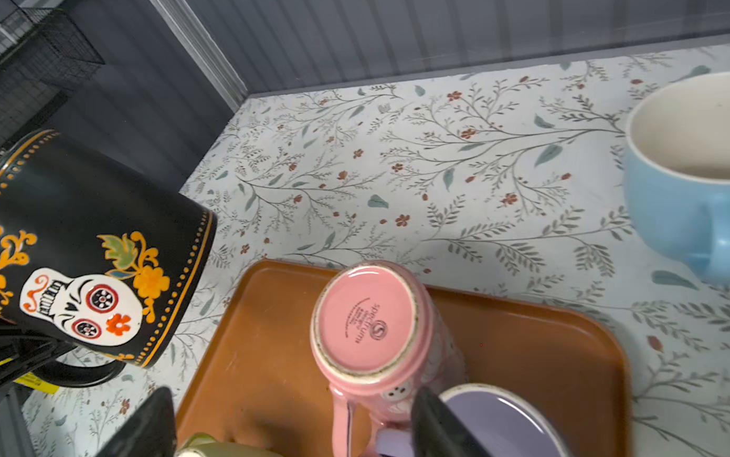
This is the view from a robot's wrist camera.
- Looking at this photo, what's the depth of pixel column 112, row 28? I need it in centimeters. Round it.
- It's about 59 centimeters away.
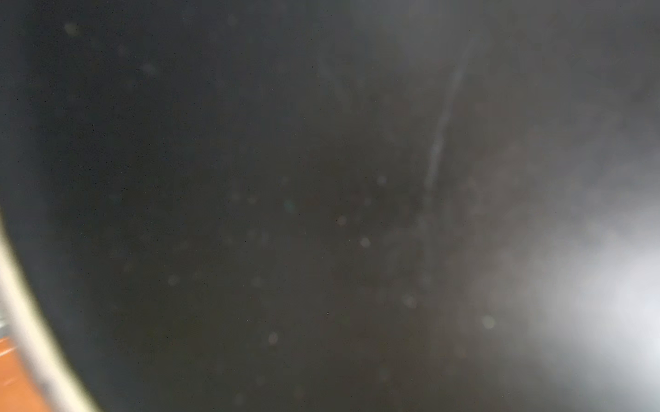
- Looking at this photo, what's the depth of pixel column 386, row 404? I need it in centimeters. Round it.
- It's about 6 centimeters away.
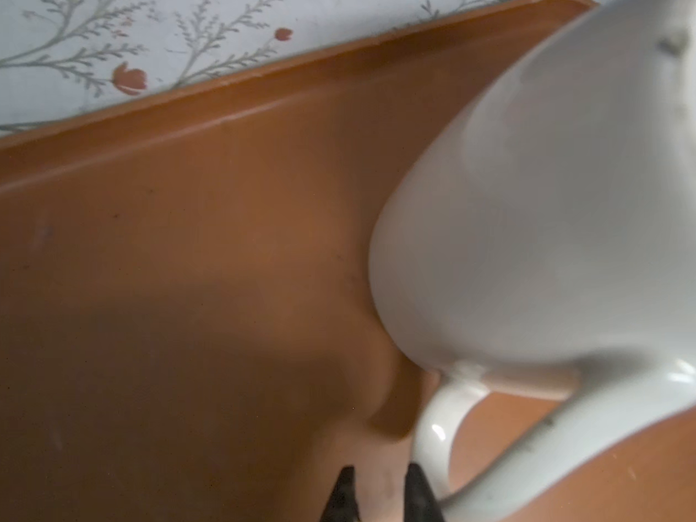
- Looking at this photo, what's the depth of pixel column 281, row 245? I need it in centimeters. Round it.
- It's about 13 centimeters away.
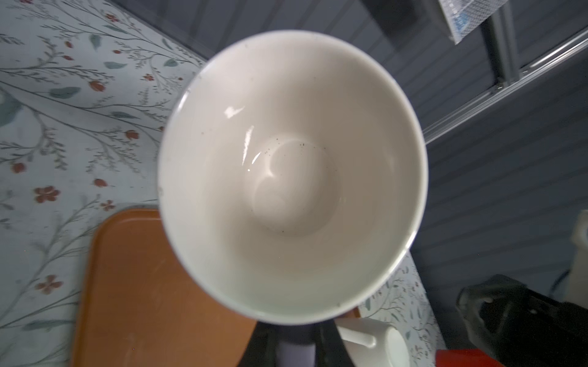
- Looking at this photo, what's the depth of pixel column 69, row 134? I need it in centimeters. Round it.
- It's about 23 centimeters away.
